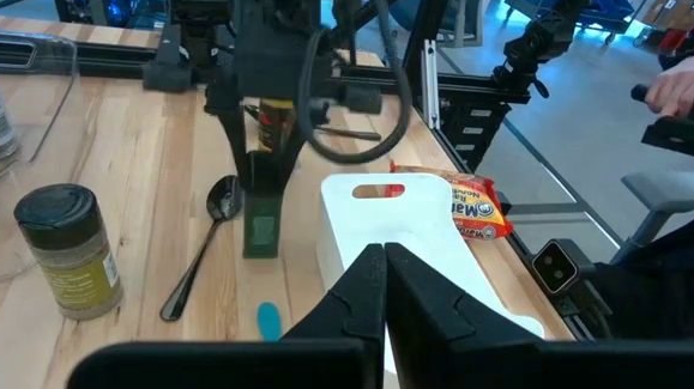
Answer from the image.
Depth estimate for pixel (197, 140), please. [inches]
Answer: 19.8in
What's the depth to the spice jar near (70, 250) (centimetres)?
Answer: 25.9cm
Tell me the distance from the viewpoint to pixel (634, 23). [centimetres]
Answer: 440.5cm
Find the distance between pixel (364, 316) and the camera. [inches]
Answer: 2.6in
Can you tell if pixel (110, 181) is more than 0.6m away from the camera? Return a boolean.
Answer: false
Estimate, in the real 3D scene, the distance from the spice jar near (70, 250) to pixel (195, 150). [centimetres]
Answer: 24.8cm
